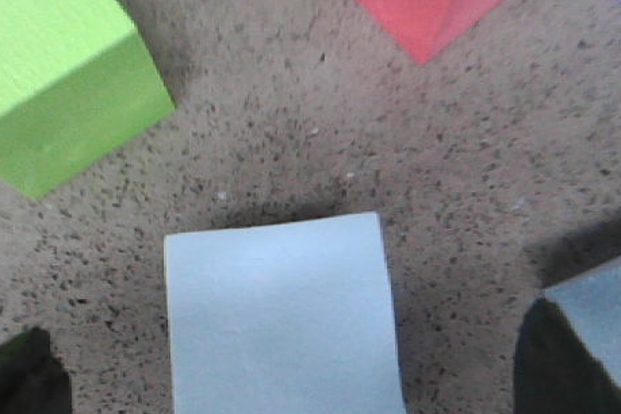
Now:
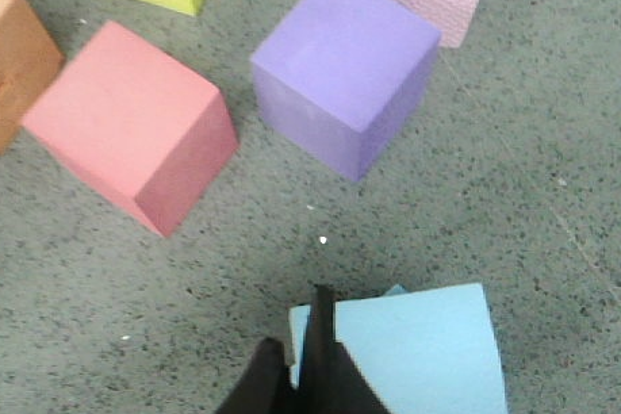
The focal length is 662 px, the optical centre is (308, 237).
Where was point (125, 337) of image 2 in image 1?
[349, 175]
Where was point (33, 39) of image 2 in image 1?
out of view
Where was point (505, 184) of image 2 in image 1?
out of view
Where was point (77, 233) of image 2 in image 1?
[311, 32]
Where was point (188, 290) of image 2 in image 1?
[437, 137]
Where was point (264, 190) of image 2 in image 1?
[555, 36]
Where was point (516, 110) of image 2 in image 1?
out of view
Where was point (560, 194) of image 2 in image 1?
out of view
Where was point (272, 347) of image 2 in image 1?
on the gripper
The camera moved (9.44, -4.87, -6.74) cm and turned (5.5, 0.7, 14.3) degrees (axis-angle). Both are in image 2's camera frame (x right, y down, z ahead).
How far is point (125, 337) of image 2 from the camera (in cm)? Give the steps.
Same point in image 1: (349, 175)
Lens distortion: small
Without the rotation = (349, 175) rotated by (-5.5, -0.7, -14.3) degrees = (332, 231)
Disparity in x = 332 − 125 = 207 px
Pixels from centre = 332 − 308 = 24 px
Depth = (focal length × move right − pixels from centre × move ahead) ÷ disparity = (662 × 9.44 − 24 × (-6.74)) ÷ 207 = (6249.28 − (-161.76)) ÷ 207 = 6411.04 ÷ 207 = 31.0 cm
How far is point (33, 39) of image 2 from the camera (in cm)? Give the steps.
Same point in image 1: out of view, so can't triangulate
Depth by eye ≈ 31.4 cm
